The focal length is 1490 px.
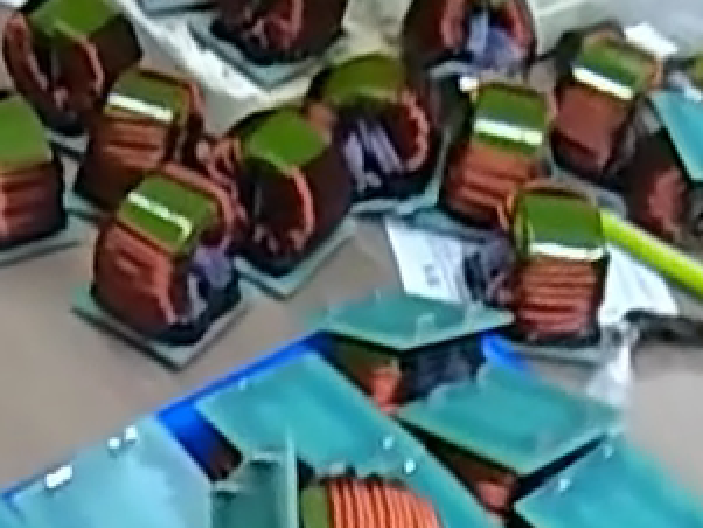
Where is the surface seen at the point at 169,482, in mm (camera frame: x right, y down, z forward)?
(-48, 58, 392)

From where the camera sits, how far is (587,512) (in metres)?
0.412

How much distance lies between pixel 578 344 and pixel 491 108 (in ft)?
0.309

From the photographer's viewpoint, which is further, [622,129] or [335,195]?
[622,129]

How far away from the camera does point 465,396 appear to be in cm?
44.5

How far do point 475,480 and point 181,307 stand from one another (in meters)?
0.118

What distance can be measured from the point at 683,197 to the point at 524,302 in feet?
0.313

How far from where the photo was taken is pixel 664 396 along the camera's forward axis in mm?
532

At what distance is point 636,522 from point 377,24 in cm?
27.6

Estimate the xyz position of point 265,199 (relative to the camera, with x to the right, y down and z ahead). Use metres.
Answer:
(-0.030, -0.022, 0.523)

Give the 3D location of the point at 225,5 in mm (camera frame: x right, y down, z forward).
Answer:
(-50, -102, 593)

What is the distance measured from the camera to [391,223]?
0.566 metres

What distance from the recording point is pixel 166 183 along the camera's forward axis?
0.485 m

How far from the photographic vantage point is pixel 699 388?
0.534 m

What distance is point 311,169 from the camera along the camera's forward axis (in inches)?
20.23

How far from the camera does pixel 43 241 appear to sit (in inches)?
20.44

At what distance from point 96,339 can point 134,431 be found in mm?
108

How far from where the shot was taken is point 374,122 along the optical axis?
0.551 m
